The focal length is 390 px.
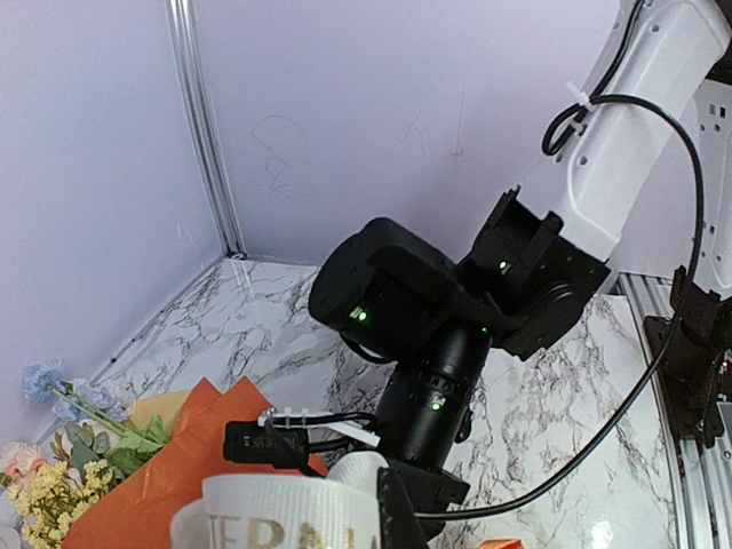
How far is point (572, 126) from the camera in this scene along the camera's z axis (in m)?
0.193

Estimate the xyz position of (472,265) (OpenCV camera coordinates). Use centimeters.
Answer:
(6.6, -1.1, 24.8)

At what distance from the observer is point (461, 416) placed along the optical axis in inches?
9.07

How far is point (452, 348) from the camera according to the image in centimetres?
22.6

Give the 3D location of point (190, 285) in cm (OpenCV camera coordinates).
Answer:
(-32.3, 0.6, 63.3)

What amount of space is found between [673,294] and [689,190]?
0.226 meters

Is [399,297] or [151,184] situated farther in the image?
[151,184]

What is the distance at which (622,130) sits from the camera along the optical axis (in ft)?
0.540

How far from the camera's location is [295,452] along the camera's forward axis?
0.208 metres

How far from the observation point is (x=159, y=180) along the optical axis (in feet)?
1.874

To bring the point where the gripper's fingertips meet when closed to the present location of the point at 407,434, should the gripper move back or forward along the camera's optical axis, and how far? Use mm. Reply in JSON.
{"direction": "forward", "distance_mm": 120}

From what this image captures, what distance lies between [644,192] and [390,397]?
0.502m

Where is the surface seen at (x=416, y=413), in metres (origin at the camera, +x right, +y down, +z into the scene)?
(0.026, 0.077, 0.217)

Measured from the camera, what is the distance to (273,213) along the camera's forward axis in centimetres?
70.2

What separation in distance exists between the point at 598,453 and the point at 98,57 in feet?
2.632

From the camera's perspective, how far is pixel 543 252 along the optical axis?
0.191 metres

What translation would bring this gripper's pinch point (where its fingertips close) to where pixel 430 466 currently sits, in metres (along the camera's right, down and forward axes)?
(0.033, 0.056, 0.117)

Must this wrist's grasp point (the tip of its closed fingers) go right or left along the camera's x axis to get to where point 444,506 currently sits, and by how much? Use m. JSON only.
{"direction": "right", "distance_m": 0.039}

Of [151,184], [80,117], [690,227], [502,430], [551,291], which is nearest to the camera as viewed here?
[551,291]

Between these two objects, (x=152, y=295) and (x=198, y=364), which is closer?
(x=198, y=364)

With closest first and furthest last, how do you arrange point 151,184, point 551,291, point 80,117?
point 551,291
point 80,117
point 151,184

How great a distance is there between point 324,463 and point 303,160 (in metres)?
0.490

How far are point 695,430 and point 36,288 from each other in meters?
0.802

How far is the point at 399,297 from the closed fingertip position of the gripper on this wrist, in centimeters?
12.5

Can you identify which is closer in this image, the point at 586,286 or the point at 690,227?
the point at 586,286

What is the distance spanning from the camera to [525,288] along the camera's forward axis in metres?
0.203

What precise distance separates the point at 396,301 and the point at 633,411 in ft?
1.042
